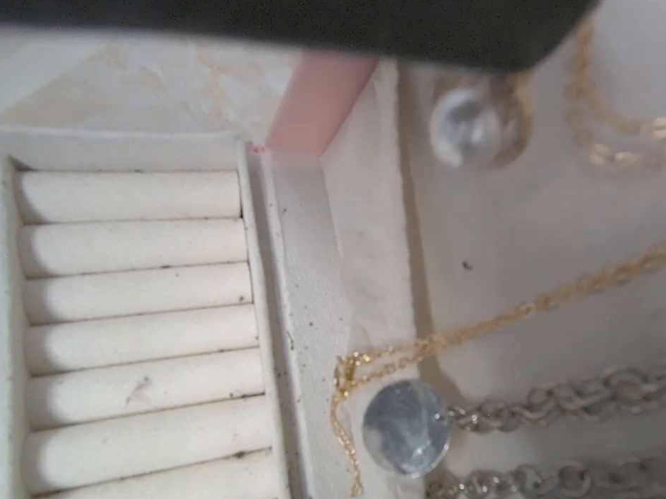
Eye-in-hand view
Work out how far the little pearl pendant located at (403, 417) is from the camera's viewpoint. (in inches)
3.7 inches

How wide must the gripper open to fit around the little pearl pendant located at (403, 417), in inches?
0.7 inches

